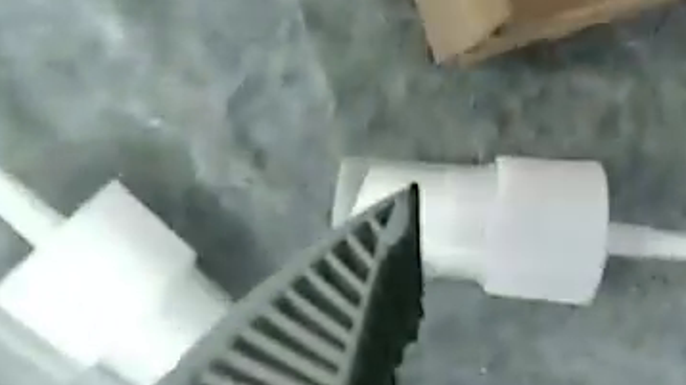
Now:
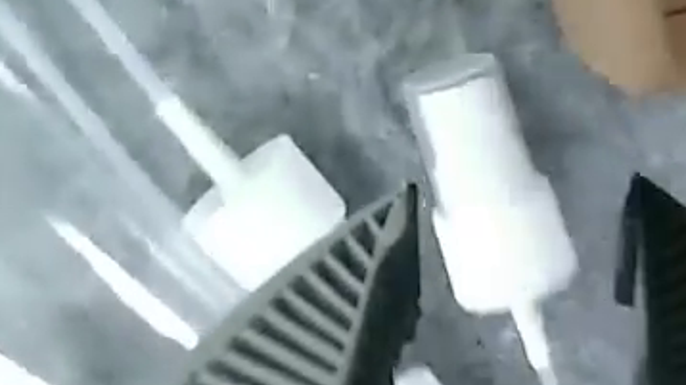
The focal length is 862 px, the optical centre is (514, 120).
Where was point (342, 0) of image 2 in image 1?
[182, 35]
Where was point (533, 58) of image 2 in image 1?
[407, 87]
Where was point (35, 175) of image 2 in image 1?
out of view
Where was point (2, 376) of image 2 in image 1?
out of view
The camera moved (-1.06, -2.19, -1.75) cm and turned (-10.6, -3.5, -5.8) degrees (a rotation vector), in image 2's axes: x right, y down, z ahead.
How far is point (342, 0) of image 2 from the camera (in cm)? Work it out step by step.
Match in image 1: (182, 35)
Lens distortion: small
Without the rotation = (182, 35) rotated by (10.6, 3.5, 5.8) degrees = (248, -159)
Disparity in y = -159 - 0 = -159 px
Pixels from centre = -159 - 120 = -279 px
Depth = (focal length × move down - pixels from centre × move ahead) / disparity = (862 × (-2.19) - (-279) × (-1.75)) / (-159) = (-1887.78 - 488.25) / (-159) = -2376.03 / (-159) = 14.9 cm
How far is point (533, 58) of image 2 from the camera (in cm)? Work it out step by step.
Match in image 1: (407, 87)
Lens distortion: small
Without the rotation = (407, 87) rotated by (10.6, 3.5, 5.8) degrees = (470, -83)
Disparity in y = -83 - 58 = -141 px
Pixels from centre = -83 - 120 = -203 px
Depth = (focal length × move down - pixels from centre × move ahead) / disparity = (862 × (-2.19) - (-203) × (-1.75)) / (-141) = (-1887.78 - 355.25) / (-141) = -2243.03 / (-141) = 15.9 cm
